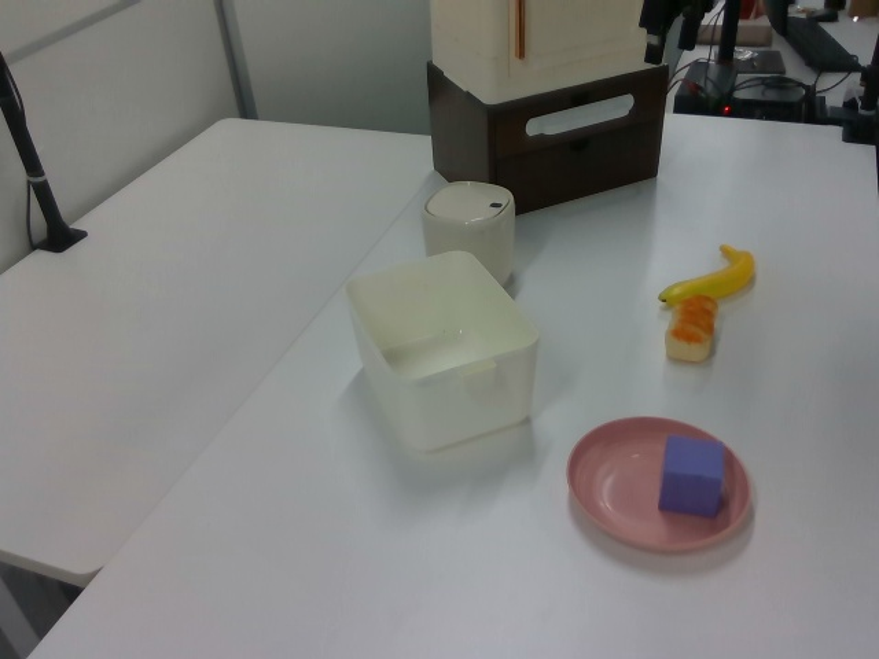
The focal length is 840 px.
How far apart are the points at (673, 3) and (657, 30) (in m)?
0.050
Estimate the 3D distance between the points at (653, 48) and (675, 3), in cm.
5.8
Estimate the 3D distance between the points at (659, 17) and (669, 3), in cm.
4.5
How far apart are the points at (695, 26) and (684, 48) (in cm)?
3.2
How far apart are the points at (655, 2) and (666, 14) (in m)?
0.033
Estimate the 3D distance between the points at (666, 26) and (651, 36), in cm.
2.0
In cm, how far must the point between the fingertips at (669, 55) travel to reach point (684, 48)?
4.3
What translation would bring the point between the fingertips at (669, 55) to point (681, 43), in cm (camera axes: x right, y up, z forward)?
2.4, 2.5, 2.7
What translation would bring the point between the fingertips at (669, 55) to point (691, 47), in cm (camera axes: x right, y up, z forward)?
3.5, 1.8, 2.1
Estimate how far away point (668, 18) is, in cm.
102.0
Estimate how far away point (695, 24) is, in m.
1.092
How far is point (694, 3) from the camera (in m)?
1.071
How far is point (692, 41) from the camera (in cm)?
110.4
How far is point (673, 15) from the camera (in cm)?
101.9
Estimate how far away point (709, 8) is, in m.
1.095
